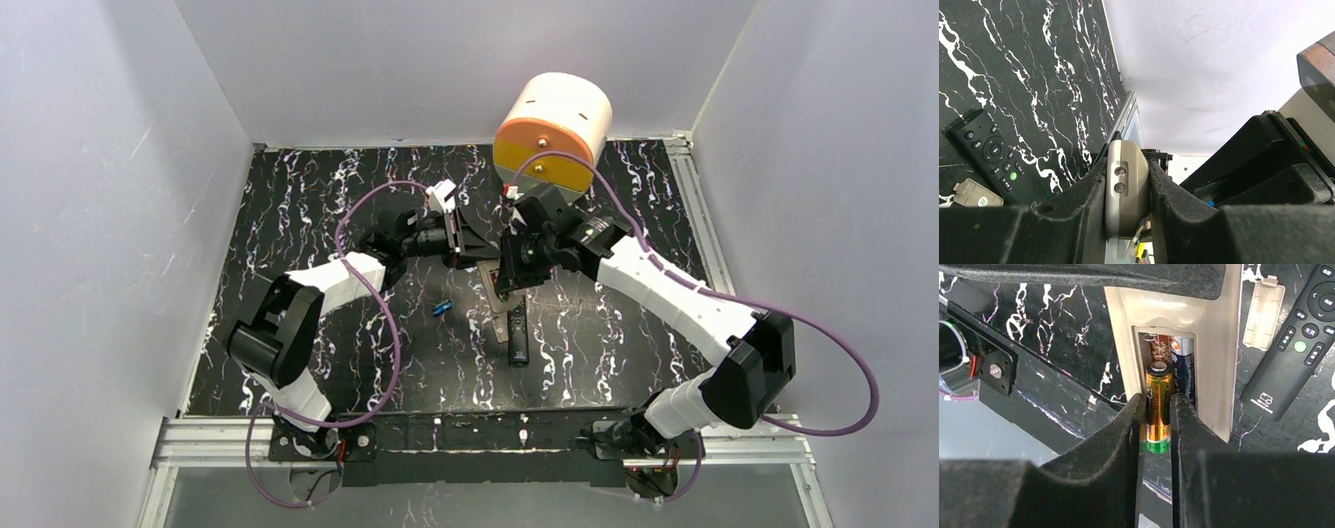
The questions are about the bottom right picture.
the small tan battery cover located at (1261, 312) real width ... 2.4cm
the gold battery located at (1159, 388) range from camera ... 13.7cm
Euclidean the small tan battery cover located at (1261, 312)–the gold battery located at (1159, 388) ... 17.9cm
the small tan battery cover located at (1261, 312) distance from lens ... 29.2cm
